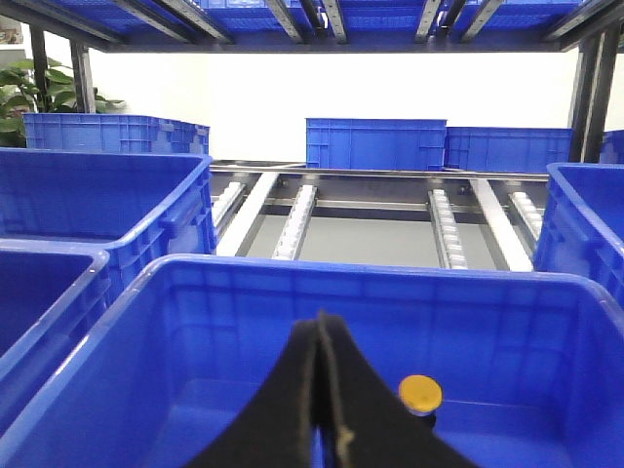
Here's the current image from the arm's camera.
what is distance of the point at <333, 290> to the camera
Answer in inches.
18.9
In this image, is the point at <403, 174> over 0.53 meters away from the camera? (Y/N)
Y
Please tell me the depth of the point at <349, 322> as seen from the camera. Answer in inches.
19.4
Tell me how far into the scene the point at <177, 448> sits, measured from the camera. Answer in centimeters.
47.6
